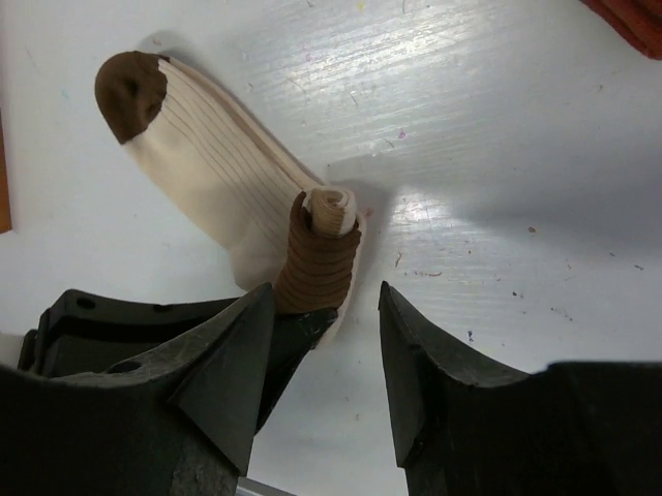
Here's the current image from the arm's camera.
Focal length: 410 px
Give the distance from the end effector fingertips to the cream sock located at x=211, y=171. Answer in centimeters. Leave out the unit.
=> 12.2
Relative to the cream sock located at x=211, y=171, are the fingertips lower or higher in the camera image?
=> lower
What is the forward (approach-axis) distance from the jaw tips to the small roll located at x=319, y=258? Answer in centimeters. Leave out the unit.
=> 3.3
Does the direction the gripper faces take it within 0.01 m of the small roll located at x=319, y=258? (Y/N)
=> N
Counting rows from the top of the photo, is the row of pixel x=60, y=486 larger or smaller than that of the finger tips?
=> larger
